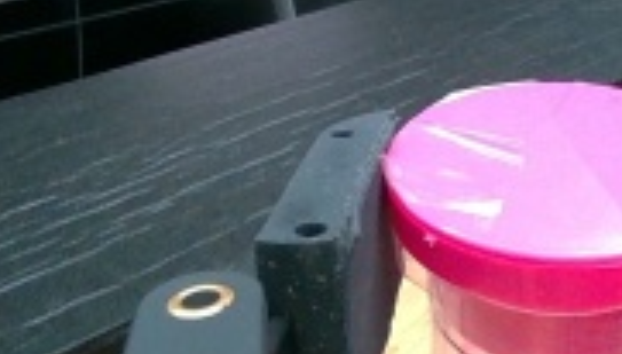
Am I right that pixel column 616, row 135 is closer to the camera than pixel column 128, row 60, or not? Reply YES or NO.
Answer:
YES.
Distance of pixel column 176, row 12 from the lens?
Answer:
203.1 centimetres.
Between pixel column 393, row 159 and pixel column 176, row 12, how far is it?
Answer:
201.9 centimetres.
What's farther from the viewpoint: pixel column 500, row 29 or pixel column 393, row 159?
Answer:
Pixel column 500, row 29.
